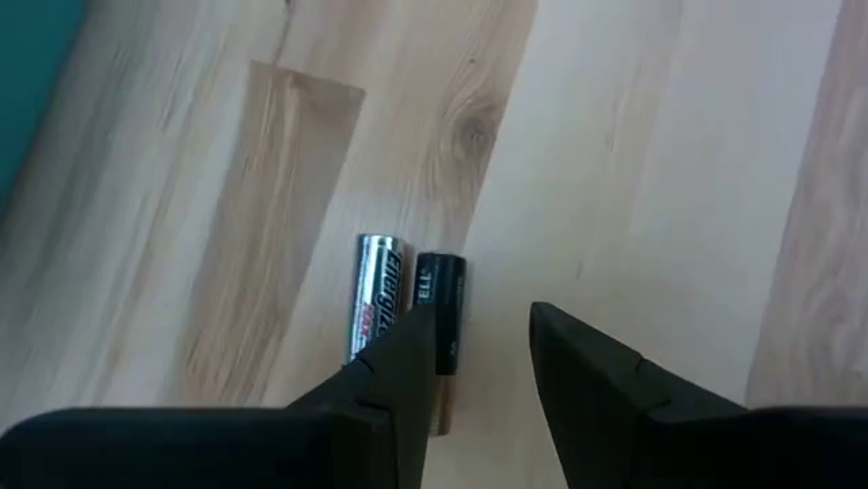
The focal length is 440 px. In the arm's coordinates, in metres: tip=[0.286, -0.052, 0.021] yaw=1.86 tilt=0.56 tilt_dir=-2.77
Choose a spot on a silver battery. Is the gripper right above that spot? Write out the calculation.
Silver battery: at (376, 294)
Where the gripper would land: (476, 328)
Gap right in the image ≈ -0.028 m
Gap up in the image ≈ 0.009 m
Image right, in the arm's axes = (cos(yaw), sin(yaw)) = (cos(1.86), sin(1.86)) = (-0.285, 0.958)
Image up, in the arm's axes = (-sin(yaw), cos(yaw)) = (-0.958, -0.285)
Move = gap right × image right + gap up × image up = -0.028 × (-0.285, 0.958) + 0.009 × (-0.958, -0.285) = (-0.001, -0.029) m
New position = tip + move = (0.286, -0.052) + (-0.001, -0.029) = (0.285, -0.081) m
Length of the move = √((-0.001)² + (-0.029)²) = 0.029 m
Lined up (within 0.02 m)? 0.029 ≥ 0.02, so no
